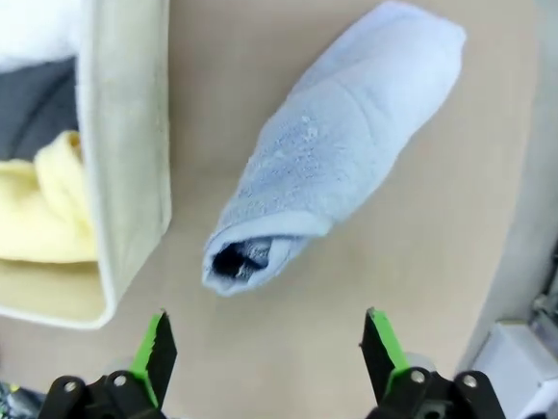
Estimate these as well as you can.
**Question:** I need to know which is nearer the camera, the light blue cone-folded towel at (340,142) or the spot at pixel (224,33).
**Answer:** Comparing the light blue cone-folded towel at (340,142) with the spot at pixel (224,33), the nearer to the camera is the light blue cone-folded towel at (340,142).

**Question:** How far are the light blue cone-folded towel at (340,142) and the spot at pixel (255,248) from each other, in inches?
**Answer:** The spot at pixel (255,248) lies at a distance from the light blue cone-folded towel at (340,142) of about 2.3 inches.

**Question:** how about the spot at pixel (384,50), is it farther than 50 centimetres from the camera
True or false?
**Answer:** False.

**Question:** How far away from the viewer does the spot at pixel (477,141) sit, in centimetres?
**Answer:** Looking through the camera, the spot at pixel (477,141) is about 29.9 centimetres away.

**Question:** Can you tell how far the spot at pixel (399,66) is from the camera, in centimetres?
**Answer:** The spot at pixel (399,66) has a depth from the camera of 18.8 centimetres.

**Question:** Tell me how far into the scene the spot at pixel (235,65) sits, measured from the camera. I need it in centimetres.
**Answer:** The distance between the lens and the spot at pixel (235,65) is 26.9 centimetres.

